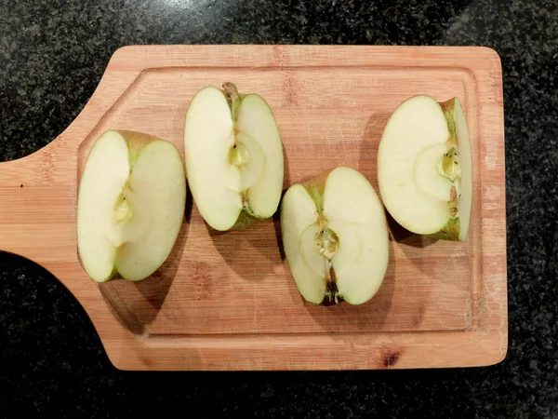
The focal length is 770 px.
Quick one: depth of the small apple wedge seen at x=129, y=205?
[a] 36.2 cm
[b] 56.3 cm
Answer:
a
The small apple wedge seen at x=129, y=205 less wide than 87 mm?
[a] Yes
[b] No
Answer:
a
